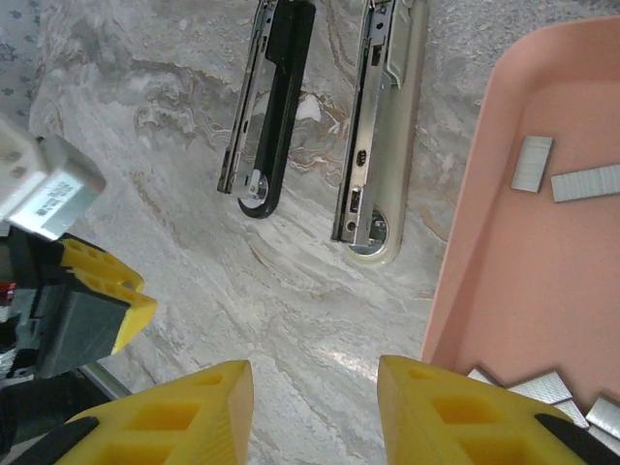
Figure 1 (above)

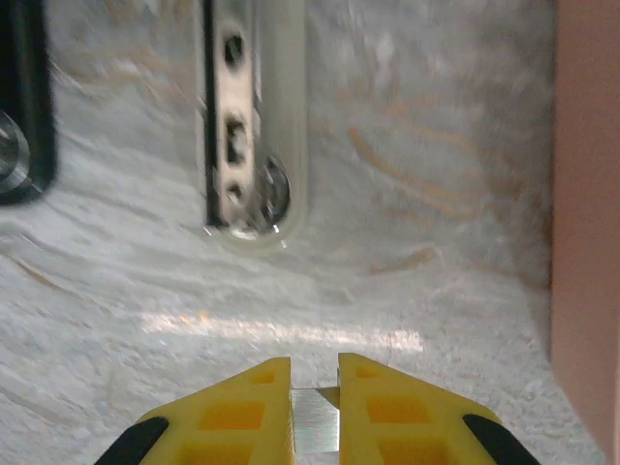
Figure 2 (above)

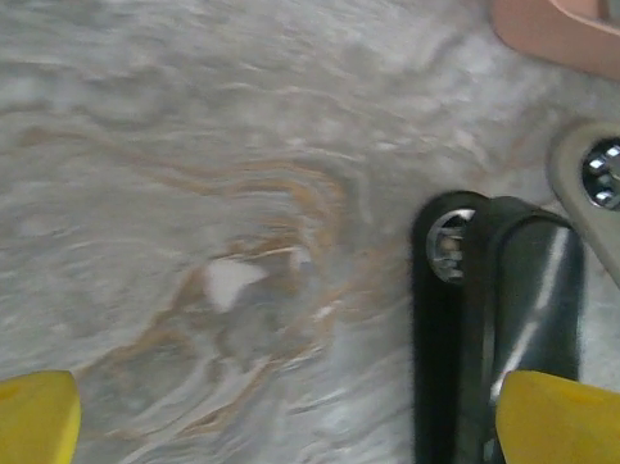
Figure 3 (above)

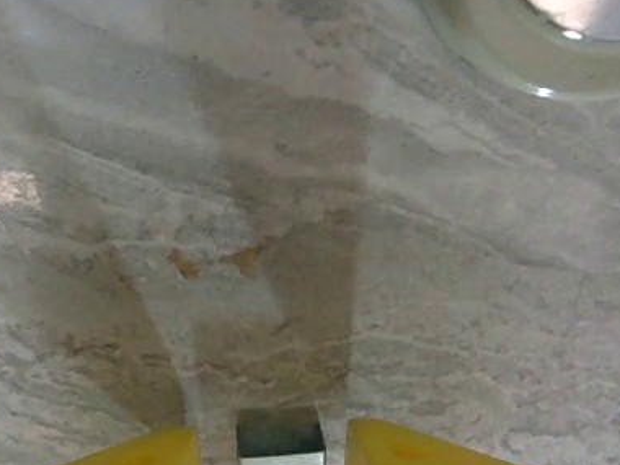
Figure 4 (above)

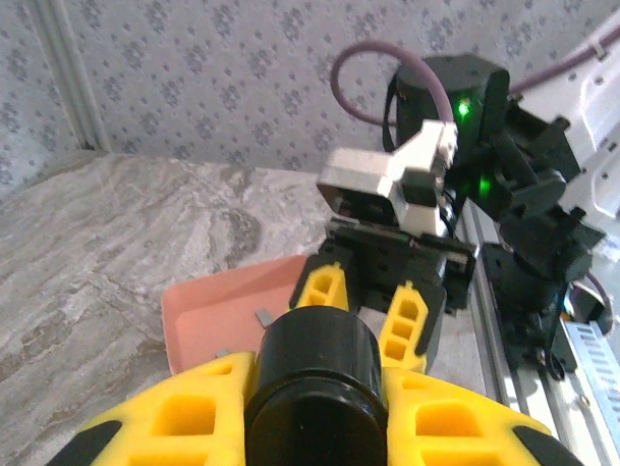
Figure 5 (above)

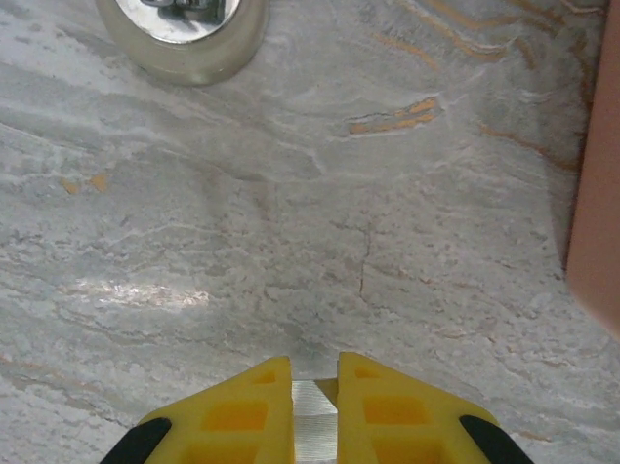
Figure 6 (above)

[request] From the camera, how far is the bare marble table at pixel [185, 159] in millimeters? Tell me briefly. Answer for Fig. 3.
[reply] Its depth is about 186 mm.
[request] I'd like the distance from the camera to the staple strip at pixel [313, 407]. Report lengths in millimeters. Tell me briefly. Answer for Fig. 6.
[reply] Roughly 100 mm from the viewpoint.
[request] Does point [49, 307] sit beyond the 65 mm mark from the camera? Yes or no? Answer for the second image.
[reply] yes
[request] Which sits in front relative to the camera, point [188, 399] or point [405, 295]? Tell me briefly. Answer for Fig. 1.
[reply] Point [188, 399] is closer.
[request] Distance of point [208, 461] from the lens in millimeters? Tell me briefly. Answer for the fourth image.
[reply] Maybe 97 mm.
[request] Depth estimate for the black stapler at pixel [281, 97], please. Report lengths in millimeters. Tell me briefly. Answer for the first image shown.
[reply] It's 262 mm away.
